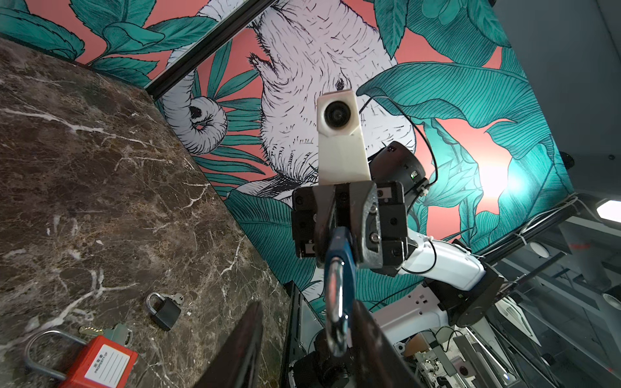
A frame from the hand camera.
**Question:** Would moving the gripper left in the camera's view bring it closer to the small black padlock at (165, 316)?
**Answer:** yes

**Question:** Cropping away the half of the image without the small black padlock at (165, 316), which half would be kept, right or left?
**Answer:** left

